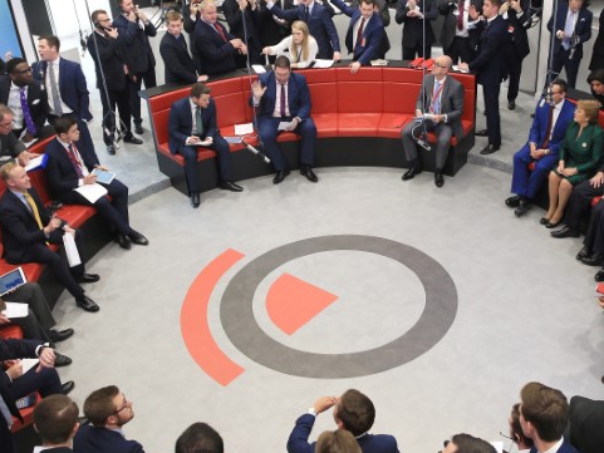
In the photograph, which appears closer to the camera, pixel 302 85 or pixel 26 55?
pixel 302 85

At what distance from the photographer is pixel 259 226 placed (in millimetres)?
7625

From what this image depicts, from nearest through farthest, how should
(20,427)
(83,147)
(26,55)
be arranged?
(20,427) < (83,147) < (26,55)

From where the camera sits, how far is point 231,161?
8.42 meters

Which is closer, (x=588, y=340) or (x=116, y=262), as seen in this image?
(x=588, y=340)

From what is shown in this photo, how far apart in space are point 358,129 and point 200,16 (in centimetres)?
236

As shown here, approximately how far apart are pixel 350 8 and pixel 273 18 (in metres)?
1.08

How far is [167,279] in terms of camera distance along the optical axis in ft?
22.7

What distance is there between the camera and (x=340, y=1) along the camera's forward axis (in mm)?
10232

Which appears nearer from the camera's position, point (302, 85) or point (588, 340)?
point (588, 340)

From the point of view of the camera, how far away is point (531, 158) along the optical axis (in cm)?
727

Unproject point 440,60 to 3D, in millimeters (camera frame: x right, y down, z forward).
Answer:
(1503, -1802, 7723)

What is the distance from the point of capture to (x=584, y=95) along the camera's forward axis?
286 inches

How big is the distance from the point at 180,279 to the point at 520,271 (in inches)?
126

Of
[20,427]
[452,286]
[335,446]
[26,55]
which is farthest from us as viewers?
[26,55]

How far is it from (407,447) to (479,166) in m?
4.47

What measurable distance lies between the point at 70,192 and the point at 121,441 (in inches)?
157

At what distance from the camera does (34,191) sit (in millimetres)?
6899

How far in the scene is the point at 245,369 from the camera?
5.71 metres

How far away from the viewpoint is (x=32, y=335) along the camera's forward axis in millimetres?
5610

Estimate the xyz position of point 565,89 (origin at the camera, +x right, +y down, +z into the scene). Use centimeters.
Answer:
(267, -139, 710)

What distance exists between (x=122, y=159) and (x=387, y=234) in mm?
3563

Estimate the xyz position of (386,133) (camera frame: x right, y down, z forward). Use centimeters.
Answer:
(99, -109, 840)
